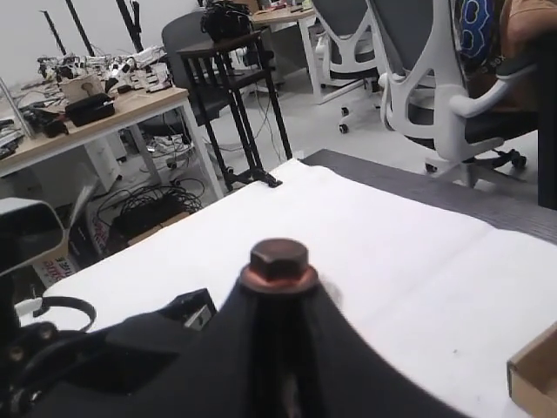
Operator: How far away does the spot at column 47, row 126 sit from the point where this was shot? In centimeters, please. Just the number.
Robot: 163.9
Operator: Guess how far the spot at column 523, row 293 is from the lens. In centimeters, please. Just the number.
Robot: 41.3
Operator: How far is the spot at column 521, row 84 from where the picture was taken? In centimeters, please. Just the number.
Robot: 135.6
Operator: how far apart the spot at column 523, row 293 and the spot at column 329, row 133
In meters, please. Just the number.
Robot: 2.677
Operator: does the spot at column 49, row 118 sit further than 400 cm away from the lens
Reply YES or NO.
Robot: NO.
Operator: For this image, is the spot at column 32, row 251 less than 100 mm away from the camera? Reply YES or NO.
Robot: NO.
